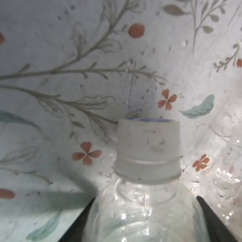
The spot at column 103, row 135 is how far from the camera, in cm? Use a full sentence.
The distance between the lens and the spot at column 103, row 135 is 8.5 centimeters.
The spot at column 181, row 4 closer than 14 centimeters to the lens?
yes
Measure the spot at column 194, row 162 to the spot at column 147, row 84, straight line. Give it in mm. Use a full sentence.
The real-world distance between the spot at column 194, row 162 and the spot at column 147, row 84 is approximately 76 millimeters.
